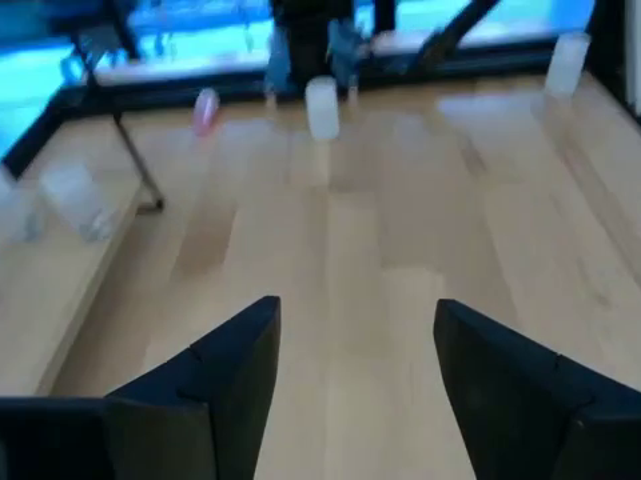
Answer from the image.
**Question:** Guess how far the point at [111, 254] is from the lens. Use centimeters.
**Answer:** 36

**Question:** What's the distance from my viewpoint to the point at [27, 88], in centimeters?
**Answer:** 301

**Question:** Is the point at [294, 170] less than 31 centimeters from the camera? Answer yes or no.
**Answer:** no

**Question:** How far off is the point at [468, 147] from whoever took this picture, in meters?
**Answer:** 0.46

